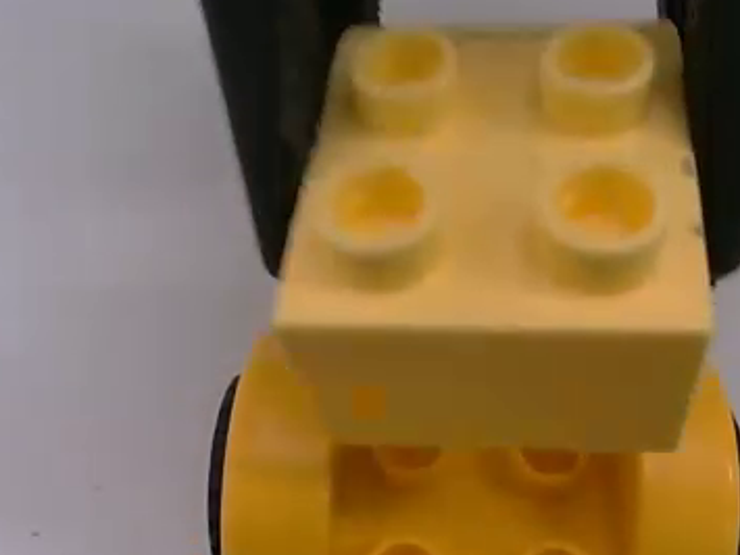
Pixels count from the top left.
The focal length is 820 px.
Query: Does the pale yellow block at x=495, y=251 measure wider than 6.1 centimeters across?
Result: no
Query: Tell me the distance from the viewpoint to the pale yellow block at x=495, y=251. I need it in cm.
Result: 6.3 centimeters
